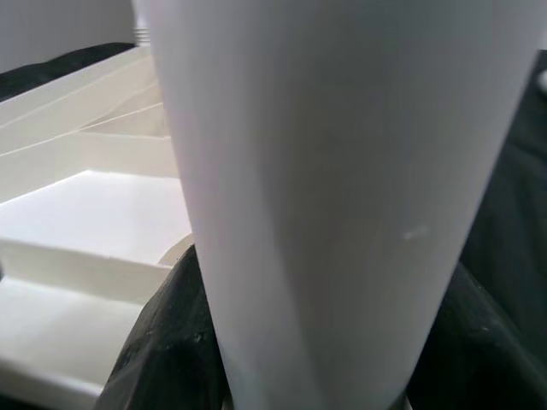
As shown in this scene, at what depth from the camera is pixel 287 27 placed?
3.8 cm

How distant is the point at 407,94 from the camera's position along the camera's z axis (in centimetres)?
4.1

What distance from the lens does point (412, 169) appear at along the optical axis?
46mm

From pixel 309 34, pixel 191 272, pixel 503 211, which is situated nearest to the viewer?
pixel 309 34

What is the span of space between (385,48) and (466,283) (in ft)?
0.15

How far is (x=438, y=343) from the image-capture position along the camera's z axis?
58 mm

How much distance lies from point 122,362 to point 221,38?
0.05 metres

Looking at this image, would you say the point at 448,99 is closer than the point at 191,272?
Yes

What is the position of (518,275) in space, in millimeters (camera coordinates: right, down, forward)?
(125, 38, 175)

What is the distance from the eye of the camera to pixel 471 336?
5.5cm

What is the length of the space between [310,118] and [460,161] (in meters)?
0.02

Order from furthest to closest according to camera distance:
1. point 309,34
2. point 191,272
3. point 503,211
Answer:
point 503,211
point 191,272
point 309,34

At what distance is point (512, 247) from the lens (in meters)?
0.19

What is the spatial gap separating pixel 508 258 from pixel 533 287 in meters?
0.02

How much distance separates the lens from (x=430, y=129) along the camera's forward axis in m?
0.04

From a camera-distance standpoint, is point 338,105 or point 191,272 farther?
point 191,272

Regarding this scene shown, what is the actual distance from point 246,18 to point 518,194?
0.25 meters

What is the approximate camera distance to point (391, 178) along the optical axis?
0.151 ft

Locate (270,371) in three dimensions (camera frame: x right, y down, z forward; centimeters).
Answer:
(0.0, 2.8, 5.7)

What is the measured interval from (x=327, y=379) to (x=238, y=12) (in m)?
0.05

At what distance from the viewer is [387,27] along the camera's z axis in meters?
0.04

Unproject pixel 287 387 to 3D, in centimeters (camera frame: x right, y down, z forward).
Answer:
(0.2, 3.1, 5.7)
